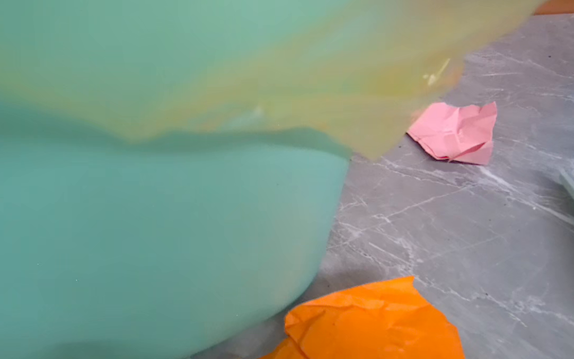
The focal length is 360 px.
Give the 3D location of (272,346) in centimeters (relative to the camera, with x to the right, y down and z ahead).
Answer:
(-0.8, 7.6, 17.2)

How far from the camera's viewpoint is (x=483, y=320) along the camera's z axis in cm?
18.8

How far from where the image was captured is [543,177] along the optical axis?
0.252 m

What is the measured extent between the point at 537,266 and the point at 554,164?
8.0cm

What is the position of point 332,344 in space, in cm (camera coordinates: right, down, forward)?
(1.7, 6.3, 15.1)

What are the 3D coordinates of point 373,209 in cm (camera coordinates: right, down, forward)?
(4.9, 1.7, 23.1)

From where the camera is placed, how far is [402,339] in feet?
0.502

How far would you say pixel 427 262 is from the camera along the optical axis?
0.208m

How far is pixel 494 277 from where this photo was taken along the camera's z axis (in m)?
0.204

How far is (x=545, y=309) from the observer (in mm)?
194

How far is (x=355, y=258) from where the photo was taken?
0.207m

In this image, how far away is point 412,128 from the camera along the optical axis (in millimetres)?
279

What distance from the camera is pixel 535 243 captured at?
219 mm
